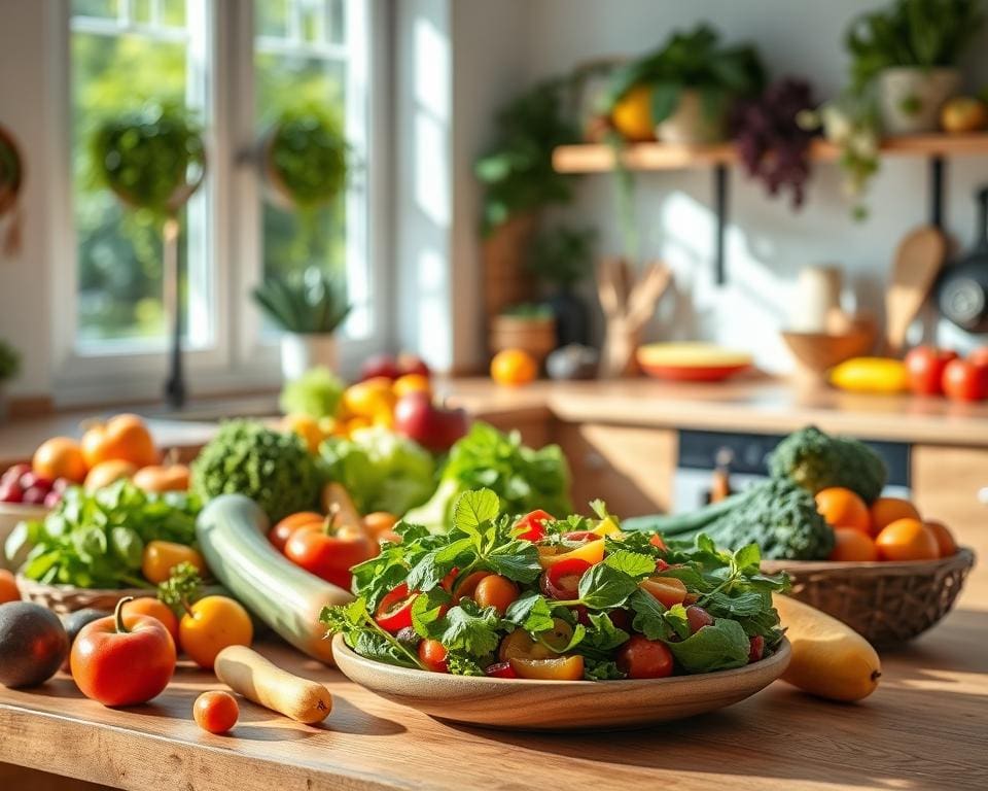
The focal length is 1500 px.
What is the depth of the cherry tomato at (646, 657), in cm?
117.8
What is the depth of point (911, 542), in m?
1.590
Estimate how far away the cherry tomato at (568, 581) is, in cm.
121.4
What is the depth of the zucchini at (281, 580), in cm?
153.4
